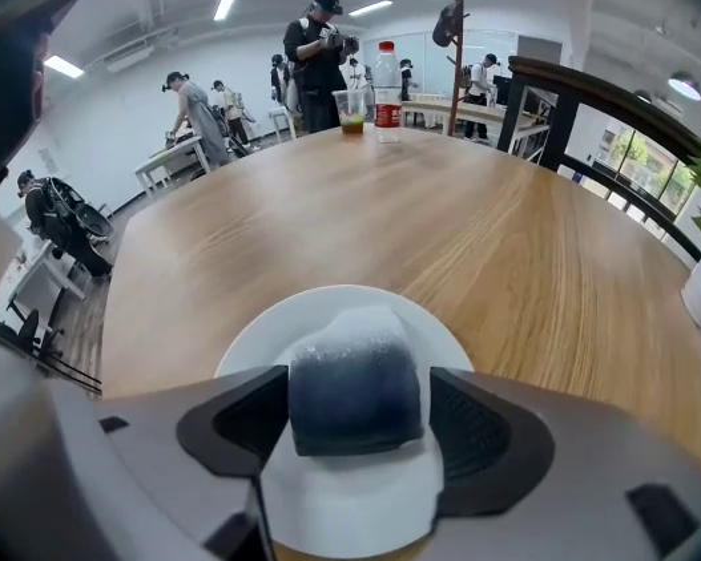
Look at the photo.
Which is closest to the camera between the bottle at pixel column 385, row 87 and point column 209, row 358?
point column 209, row 358
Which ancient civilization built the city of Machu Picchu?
Machu Picchu was built by the Inca.
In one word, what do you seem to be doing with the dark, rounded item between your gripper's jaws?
Grasping
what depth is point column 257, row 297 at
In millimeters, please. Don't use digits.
one hundred sixty-one millimetres
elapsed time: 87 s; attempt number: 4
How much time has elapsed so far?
87 seconds
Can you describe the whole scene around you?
A gripper is reaching over a white plate on a wood-grain table, with a dark blue-grey item with a pale top between its jaws. A bottle with a red cap and a clear plastic cup stand at the far side of the table. Behind them is a bright white room where several people, some wearing head-mounted gear, stand near other tables.
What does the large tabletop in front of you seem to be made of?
Wood or wood-look laminate
